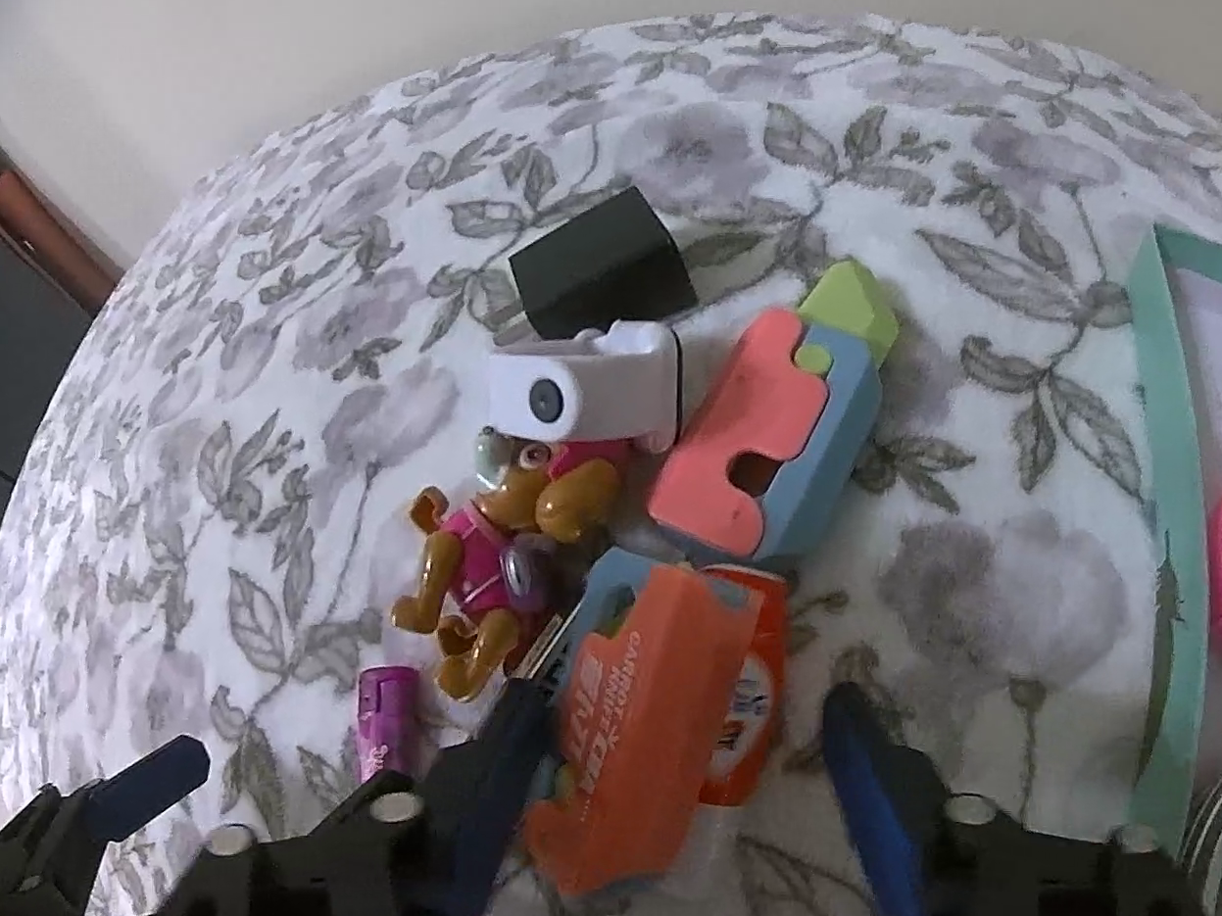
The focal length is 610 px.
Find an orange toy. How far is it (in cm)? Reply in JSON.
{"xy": [647, 693], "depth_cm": 10.3}
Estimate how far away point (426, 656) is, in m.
0.164
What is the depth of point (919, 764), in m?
0.085
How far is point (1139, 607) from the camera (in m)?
0.124
